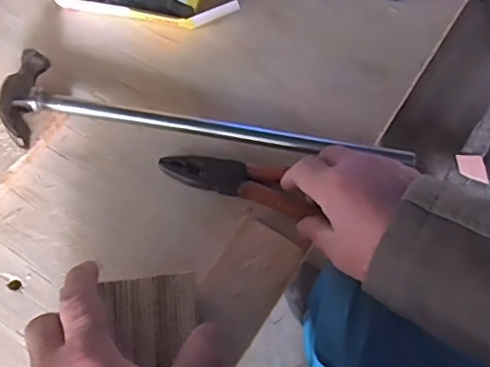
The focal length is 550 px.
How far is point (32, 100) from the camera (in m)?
0.482
